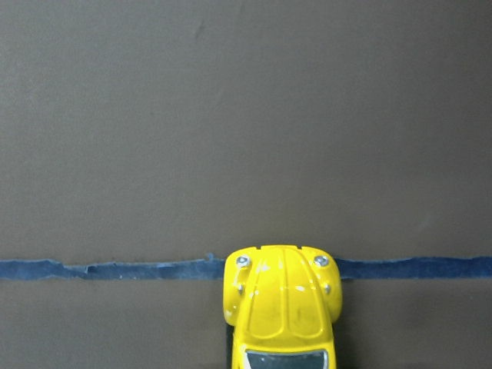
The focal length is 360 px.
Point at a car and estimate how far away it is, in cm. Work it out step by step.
Position in the image: (282, 301)
Opposite edges: (223, 306), (341, 306)
Apparent span = 341 − 223 = 118 px
Physical span ≈ 4.7 cm
Distance from the camera = focal length × physical span / apparent span = 360 × 4.7 / 118 = 14.3 cm
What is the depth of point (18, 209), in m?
0.160
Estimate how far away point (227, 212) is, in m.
0.161
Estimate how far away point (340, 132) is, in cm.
16.2
